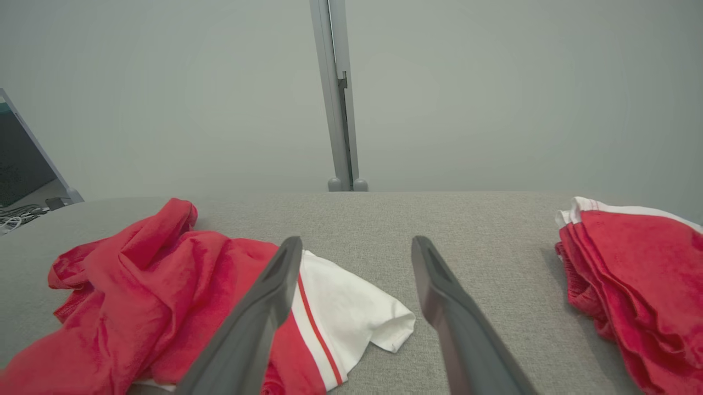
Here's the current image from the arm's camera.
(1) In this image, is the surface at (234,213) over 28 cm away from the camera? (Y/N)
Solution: Y
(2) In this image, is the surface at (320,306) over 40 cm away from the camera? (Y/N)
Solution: N
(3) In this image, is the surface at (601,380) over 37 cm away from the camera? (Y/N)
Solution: N
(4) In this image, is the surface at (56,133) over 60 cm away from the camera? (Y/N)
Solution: Y
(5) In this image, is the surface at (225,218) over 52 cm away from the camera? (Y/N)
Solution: N
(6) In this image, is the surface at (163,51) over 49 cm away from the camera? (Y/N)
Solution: Y
